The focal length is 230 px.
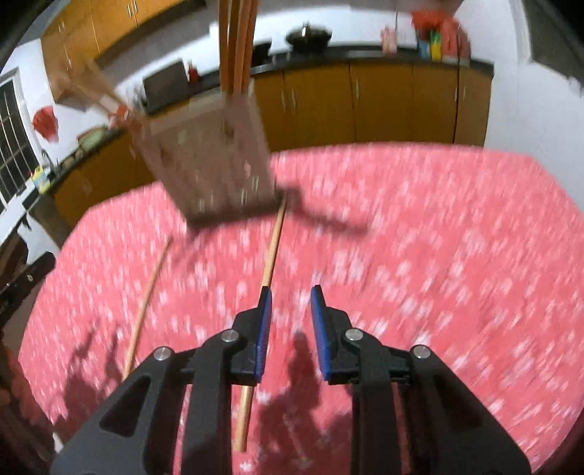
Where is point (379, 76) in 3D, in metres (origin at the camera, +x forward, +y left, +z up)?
(0.986, -0.518, 0.943)

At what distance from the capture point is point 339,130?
126.4 centimetres

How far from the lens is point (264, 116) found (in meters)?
1.19

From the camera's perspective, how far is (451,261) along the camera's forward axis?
0.561ft

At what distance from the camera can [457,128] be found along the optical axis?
1.15 metres

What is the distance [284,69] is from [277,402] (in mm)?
1349

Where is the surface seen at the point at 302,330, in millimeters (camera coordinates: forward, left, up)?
(161, -9, -70)

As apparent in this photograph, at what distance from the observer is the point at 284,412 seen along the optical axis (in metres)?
0.12

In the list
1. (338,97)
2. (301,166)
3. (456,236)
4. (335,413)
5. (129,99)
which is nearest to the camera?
(335,413)

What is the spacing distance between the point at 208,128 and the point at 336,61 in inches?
47.47

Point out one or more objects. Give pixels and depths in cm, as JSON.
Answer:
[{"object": "red patterned tabletop", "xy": [438, 238], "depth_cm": 19.3}, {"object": "brown holder", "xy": [212, 164], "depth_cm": 21.2}]

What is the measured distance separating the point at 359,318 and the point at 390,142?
1481mm

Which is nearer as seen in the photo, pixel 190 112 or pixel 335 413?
pixel 335 413

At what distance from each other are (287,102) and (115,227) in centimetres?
114.5

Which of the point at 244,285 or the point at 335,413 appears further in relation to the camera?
the point at 244,285

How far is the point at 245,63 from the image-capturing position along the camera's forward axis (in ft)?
0.45

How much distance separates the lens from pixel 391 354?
0.07 meters

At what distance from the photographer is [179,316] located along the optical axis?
0.19 meters
